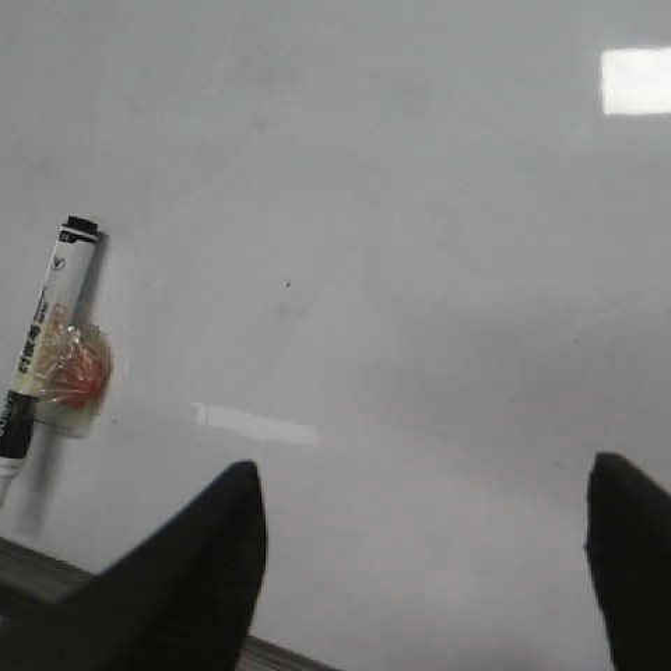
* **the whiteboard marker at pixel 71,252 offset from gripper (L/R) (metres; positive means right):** -0.163
